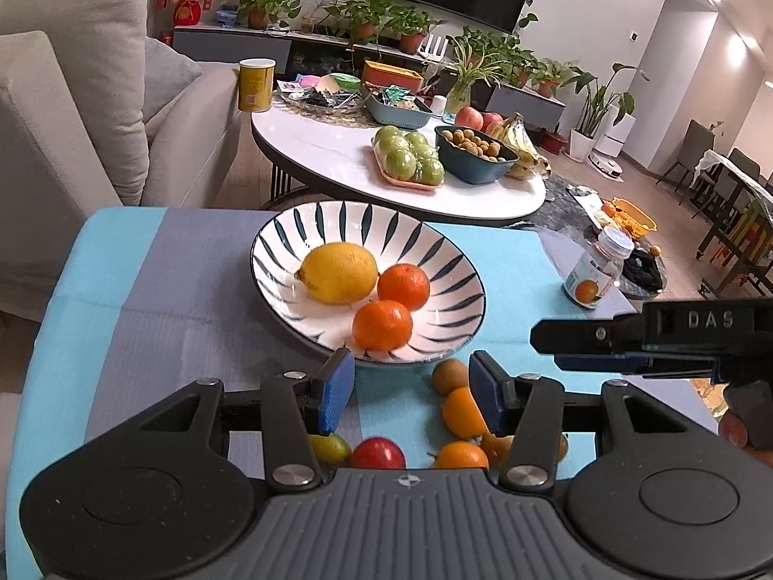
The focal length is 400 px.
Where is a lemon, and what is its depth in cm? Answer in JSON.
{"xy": [338, 273], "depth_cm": 26.6}
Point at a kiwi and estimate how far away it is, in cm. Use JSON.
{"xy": [450, 375], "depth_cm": 25.4}
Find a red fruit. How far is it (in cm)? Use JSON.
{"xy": [378, 452], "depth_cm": 18.9}
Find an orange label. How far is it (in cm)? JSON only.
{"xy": [595, 276], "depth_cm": 38.1}
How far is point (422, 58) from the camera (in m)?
2.205
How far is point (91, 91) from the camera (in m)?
0.304
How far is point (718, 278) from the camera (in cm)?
223.3
